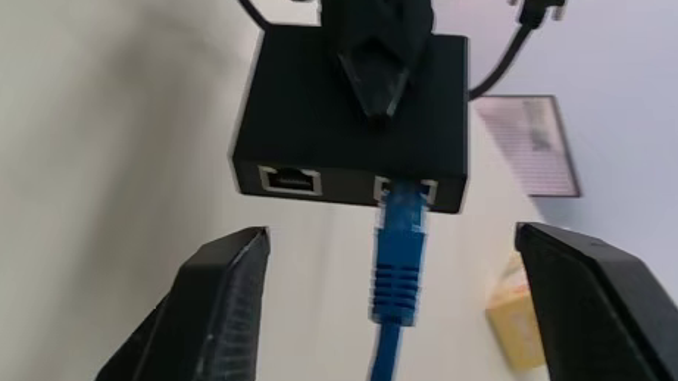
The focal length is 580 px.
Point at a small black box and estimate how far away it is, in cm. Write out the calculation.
Position in the image: (306, 146)
Edge pixels: (243, 110), (467, 125)
Size in pixels = sqrt((467 - 243)**2 + (125 - 110)**2) = 225 px
Physical size ~ 5.4 cm
Depth = focal length * physical size / size in pixels = 580 * 5.4 / 225 = 13.9 cm
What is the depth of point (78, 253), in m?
0.188
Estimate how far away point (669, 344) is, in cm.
6.3
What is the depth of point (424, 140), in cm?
13.3
